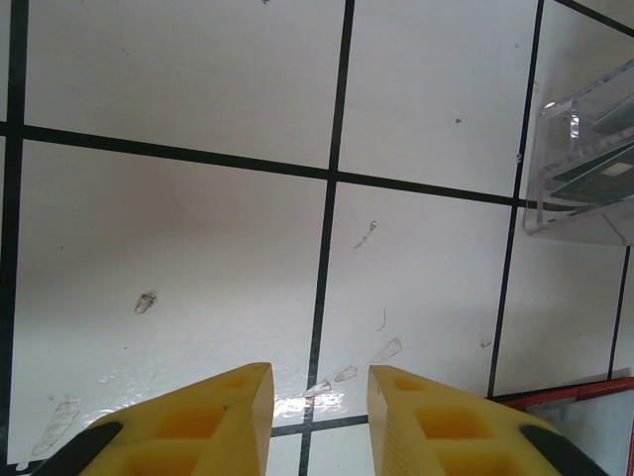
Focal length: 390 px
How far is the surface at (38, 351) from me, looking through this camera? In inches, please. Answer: 4.6 inches
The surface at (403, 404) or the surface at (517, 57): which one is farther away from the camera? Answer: the surface at (517, 57)
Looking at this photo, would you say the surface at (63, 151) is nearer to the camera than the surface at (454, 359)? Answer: yes
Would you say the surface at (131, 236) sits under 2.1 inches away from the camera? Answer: no
